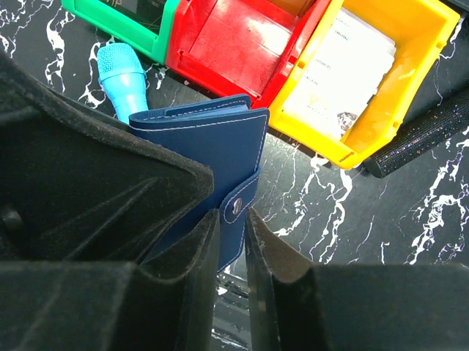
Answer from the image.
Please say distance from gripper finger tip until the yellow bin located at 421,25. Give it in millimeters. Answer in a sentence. Distance from the claw tips to the yellow bin located at 421,25 is estimated at 310 millimeters.
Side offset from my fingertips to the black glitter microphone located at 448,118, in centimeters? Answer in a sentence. With respect to the gripper tips, the lateral displacement of the black glitter microphone located at 448,118 is 24.9 centimeters right.
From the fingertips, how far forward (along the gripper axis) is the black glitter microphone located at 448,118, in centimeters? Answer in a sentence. Projected onto the approach axis, the distance from the fingertips to the black glitter microphone located at 448,118 comes to 18.5 centimeters.
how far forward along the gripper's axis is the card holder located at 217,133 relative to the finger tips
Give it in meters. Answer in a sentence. Along the tool axis, the card holder located at 217,133 sits beyond the tool tip by 0.017 meters.
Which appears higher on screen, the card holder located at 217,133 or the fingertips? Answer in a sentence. The card holder located at 217,133 is higher in the photo.
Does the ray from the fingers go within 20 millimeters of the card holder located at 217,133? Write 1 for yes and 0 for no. 0
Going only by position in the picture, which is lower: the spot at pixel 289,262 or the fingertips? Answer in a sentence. The spot at pixel 289,262 is lower in the picture.
